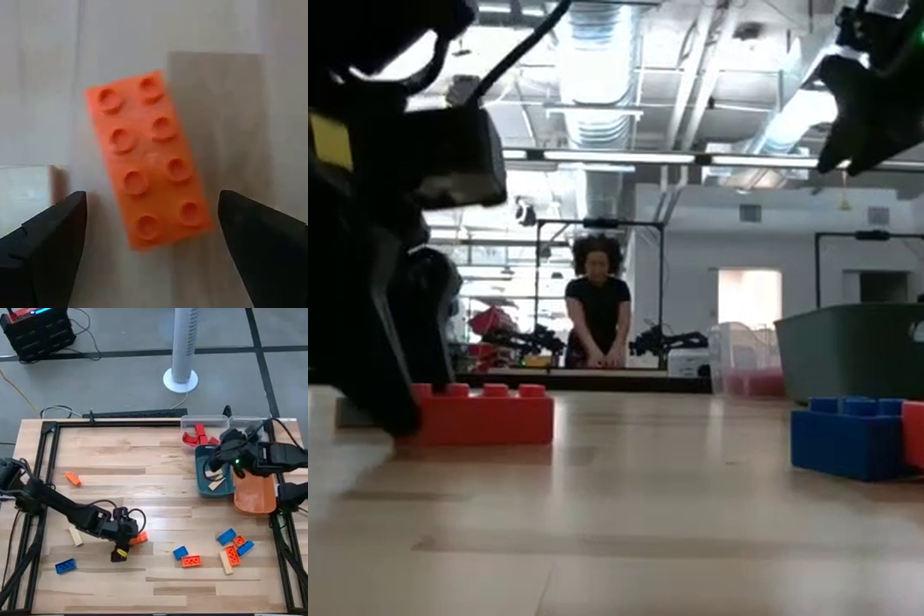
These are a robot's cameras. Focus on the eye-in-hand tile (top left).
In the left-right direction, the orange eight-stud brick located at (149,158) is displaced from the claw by 0.2cm left.
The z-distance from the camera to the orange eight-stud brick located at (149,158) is 10.3cm.
